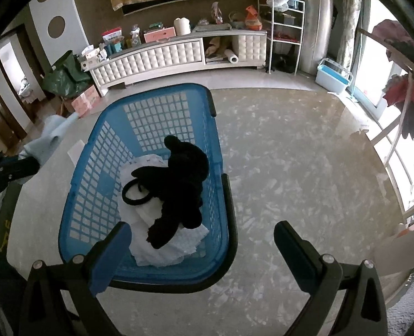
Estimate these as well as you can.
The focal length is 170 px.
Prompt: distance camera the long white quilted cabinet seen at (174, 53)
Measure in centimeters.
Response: 127.9 cm.

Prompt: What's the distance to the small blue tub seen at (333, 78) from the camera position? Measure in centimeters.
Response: 109.3 cm.

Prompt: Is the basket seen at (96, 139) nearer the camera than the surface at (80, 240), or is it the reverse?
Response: The surface at (80, 240).

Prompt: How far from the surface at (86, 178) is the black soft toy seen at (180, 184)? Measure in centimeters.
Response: 12.9 cm.

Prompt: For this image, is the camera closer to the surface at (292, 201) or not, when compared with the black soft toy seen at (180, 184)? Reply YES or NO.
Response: NO.

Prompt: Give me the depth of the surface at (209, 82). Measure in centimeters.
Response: 135.0 cm.

